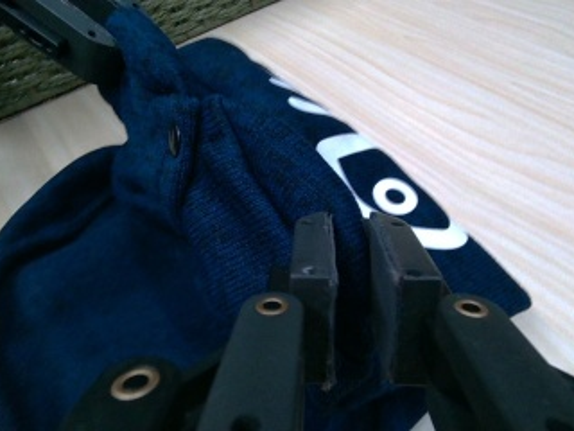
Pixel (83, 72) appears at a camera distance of 159 millimeters.
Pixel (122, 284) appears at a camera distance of 185 millimeters.
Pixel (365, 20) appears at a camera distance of 348 millimeters.
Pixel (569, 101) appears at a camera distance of 257 millimeters.
